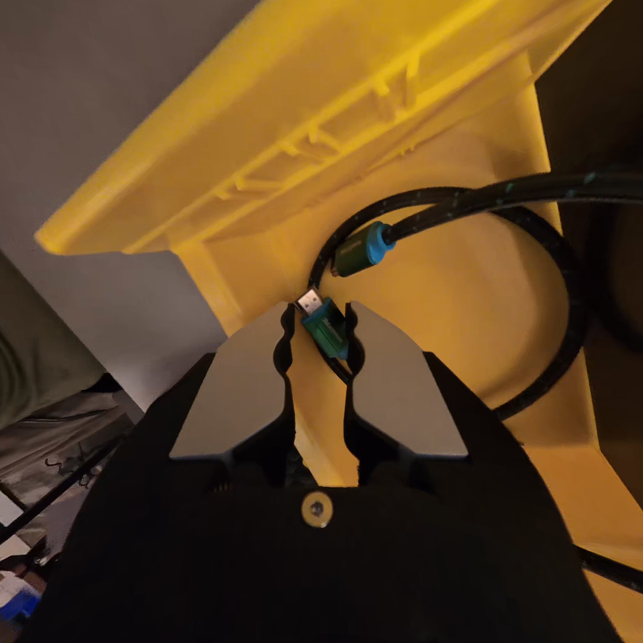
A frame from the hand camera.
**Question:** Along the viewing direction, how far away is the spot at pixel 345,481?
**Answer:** 160 millimeters

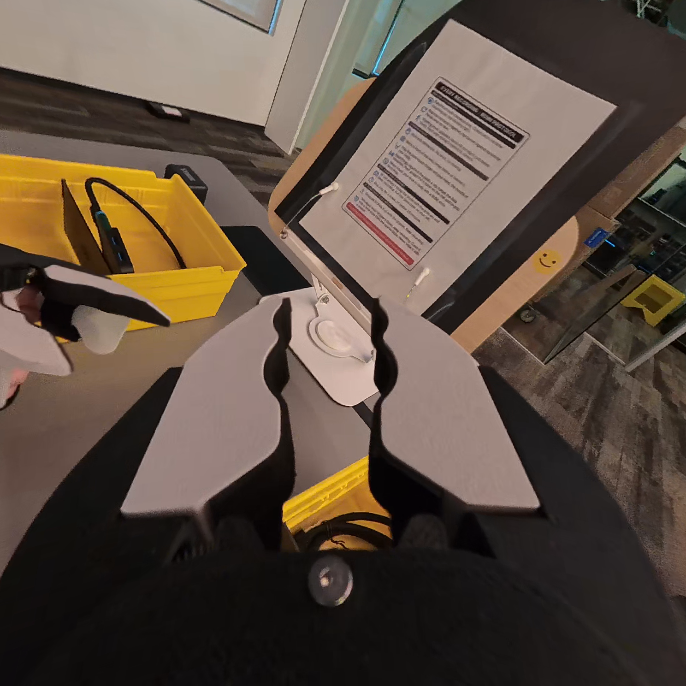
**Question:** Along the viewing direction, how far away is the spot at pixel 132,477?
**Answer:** 68 millimeters

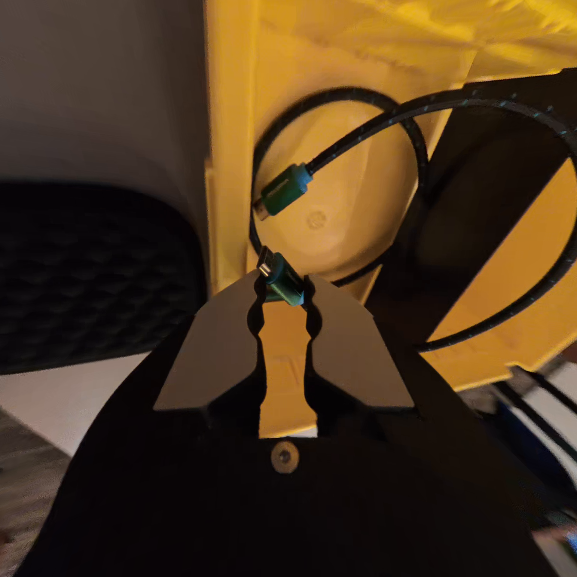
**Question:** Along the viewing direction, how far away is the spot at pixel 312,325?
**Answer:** 104 millimeters

